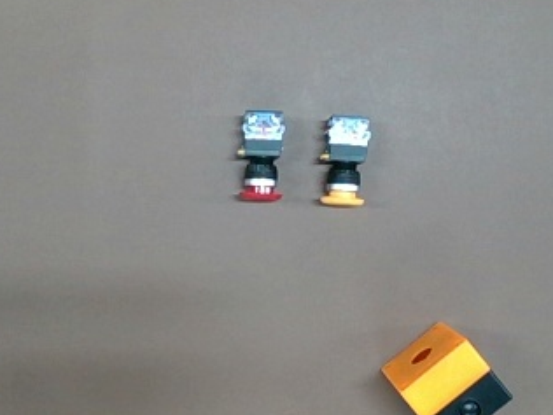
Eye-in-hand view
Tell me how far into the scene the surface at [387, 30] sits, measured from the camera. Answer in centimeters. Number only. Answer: 62.1
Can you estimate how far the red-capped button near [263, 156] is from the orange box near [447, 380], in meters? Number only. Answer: 0.242
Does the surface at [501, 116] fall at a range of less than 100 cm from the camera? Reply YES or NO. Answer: YES.
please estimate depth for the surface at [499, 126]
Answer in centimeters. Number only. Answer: 63.3
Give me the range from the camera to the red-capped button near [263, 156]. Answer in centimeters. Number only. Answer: 59.3
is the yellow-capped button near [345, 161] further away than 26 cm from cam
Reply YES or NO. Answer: YES.
